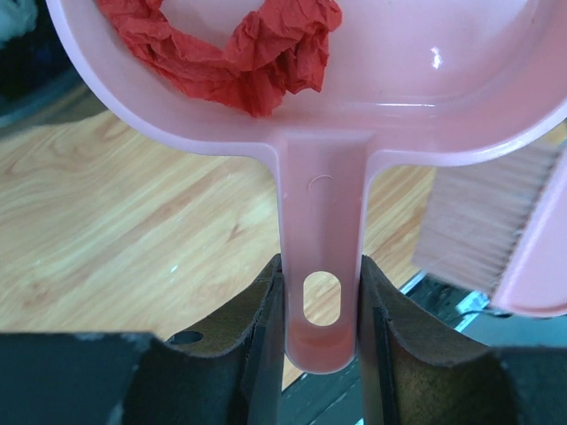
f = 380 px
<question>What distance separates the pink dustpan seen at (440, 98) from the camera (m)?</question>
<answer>0.115</answer>
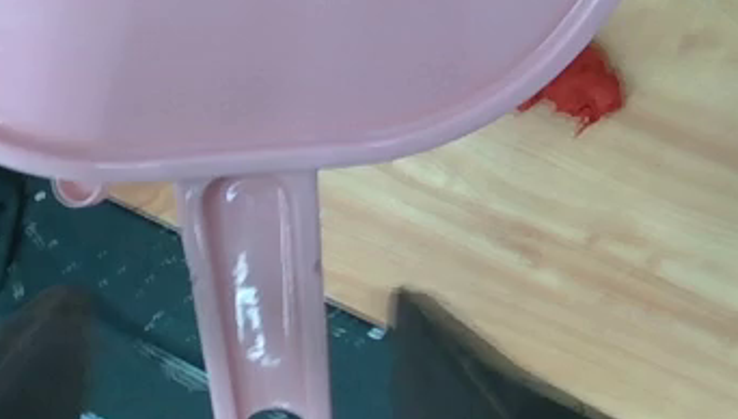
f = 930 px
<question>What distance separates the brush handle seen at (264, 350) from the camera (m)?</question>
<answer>0.159</answer>
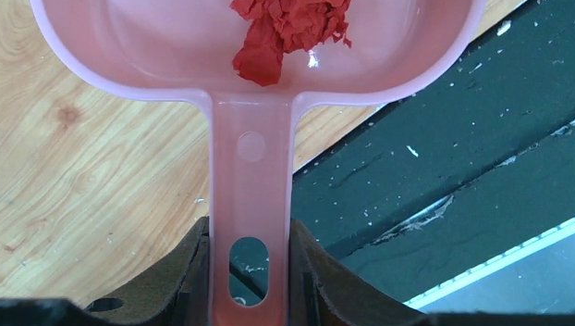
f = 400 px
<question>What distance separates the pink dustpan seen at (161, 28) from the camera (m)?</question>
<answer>0.142</answer>
